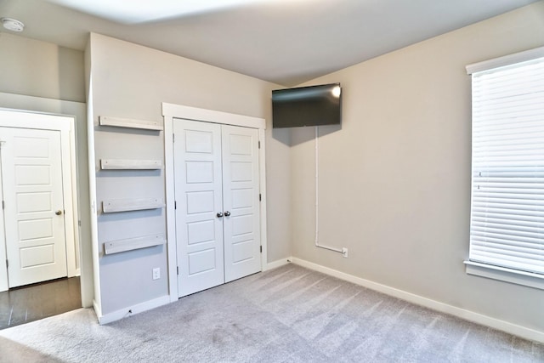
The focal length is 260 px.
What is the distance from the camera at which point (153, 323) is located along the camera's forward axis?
2463 millimetres

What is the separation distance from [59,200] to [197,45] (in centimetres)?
298

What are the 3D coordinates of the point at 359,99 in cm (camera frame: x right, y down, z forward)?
(107, -101, 321)

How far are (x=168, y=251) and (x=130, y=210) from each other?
0.62 meters

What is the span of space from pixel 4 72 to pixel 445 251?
4.49 m

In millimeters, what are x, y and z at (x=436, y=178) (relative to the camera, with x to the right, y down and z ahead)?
(1647, -26, 2615)

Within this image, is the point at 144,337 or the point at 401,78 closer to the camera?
the point at 144,337

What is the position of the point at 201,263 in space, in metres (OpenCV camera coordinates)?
(-0.84, 0.99, 3.14)

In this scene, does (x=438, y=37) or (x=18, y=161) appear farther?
(x=18, y=161)

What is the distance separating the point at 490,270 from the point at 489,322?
466 millimetres

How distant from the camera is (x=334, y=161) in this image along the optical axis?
351 centimetres

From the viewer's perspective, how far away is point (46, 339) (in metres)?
2.23

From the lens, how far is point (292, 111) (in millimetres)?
3594

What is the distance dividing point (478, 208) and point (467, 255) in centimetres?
45

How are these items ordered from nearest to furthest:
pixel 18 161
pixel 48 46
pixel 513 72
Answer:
pixel 513 72 → pixel 48 46 → pixel 18 161

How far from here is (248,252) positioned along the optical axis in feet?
11.8

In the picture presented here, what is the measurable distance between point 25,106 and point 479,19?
419 cm

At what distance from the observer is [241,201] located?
3.54 meters

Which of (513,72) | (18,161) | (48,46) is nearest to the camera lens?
(513,72)

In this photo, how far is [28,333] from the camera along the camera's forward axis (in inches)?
91.4

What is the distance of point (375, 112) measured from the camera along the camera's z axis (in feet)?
10.0

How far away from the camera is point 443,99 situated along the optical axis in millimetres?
2545
